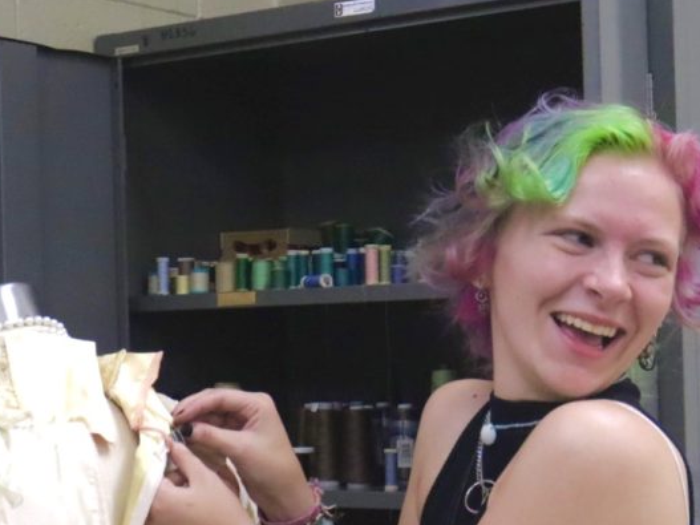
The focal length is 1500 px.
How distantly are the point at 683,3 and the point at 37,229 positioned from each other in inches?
42.8

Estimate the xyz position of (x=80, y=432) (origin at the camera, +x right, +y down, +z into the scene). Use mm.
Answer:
(-258, 162, 1418)

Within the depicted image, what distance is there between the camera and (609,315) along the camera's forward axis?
52.4 inches

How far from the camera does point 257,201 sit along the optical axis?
304 centimetres

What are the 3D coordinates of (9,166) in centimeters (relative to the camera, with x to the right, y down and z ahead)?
(-56, -16, 245)

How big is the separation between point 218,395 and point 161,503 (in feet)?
0.58

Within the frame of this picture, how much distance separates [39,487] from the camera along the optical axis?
1.37 m

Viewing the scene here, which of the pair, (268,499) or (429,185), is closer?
(268,499)

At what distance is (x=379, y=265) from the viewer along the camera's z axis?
8.20 feet

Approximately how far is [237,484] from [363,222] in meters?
1.52

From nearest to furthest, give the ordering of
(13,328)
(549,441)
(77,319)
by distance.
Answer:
(549,441) → (13,328) → (77,319)

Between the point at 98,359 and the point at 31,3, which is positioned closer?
the point at 98,359

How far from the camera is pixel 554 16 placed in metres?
2.42

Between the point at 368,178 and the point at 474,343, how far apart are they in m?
1.47

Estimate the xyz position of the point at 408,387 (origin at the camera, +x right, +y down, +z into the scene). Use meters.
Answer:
(0.11, 0.24, 2.89)

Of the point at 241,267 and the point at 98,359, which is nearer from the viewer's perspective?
the point at 98,359

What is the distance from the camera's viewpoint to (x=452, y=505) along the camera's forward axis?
4.51 ft

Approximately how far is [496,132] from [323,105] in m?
0.41

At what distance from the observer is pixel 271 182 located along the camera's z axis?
308 cm

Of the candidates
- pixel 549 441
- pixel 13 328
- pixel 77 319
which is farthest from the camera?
pixel 77 319

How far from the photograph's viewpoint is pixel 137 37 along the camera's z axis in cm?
263

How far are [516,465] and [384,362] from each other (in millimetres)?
1669

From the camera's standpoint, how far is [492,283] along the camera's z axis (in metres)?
1.46
